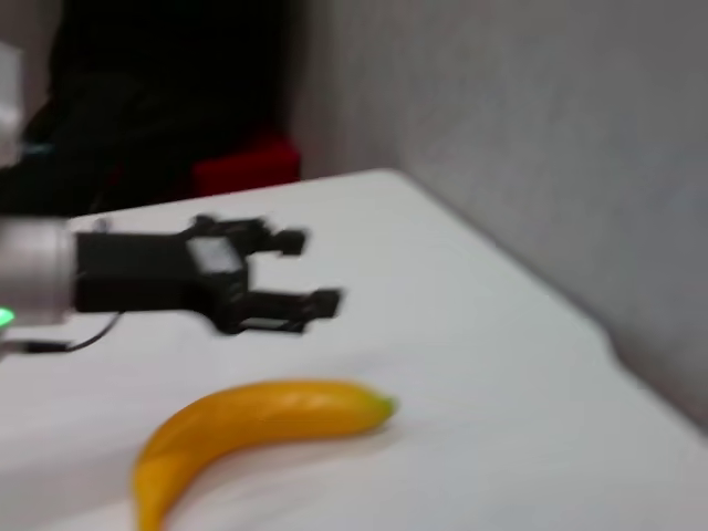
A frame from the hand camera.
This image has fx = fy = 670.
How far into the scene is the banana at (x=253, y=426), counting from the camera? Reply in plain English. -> The estimated depth of the banana at (x=253, y=426) from the camera is 483 mm.
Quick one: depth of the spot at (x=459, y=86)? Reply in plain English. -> The camera is separated from the spot at (x=459, y=86) by 765 mm.
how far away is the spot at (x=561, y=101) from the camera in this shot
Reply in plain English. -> The photo places the spot at (x=561, y=101) at a depth of 626 mm.
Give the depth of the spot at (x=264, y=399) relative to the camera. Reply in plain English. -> The estimated depth of the spot at (x=264, y=399) from the camera is 490 mm.
